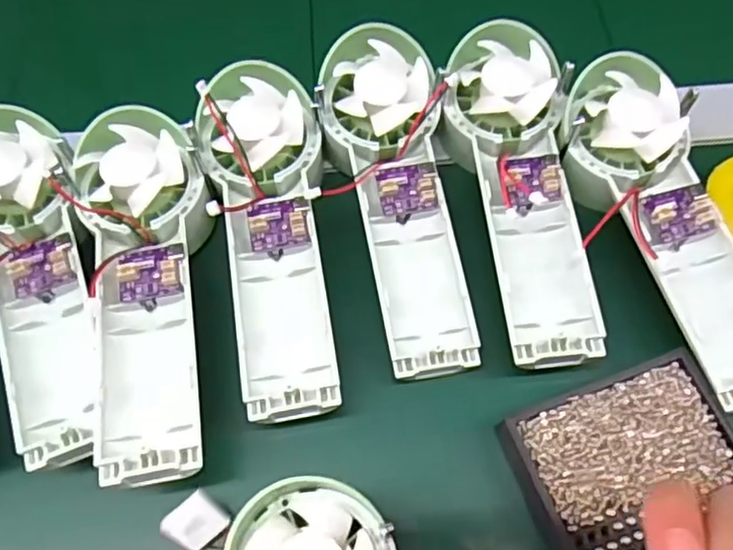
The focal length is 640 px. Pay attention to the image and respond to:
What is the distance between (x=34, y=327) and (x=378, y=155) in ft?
0.612

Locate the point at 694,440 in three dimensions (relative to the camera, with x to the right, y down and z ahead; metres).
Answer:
(0.139, 0.070, 0.273)

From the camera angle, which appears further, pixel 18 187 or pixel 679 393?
pixel 18 187

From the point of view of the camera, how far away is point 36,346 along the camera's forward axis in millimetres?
295

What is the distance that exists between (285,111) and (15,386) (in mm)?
178

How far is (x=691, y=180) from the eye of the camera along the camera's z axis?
0.316 metres

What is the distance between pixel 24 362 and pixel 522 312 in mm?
231

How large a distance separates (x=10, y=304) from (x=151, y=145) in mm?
100

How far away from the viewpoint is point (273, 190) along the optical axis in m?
0.333

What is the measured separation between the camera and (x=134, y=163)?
0.308 meters

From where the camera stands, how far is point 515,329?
0.956ft

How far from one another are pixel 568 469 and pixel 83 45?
2.436 feet

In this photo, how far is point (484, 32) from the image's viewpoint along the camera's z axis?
0.332 m

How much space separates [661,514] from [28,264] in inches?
11.14

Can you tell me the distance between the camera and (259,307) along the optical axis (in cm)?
30.9

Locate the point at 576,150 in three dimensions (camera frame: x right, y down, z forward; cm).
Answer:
(10.6, -6.3, 32.4)

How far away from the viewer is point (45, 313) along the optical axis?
306mm

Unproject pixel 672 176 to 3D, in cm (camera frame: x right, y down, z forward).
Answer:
(15.4, -5.0, 32.4)

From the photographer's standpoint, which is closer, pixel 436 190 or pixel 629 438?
pixel 629 438

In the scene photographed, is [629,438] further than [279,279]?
No

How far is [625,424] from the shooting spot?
273 mm
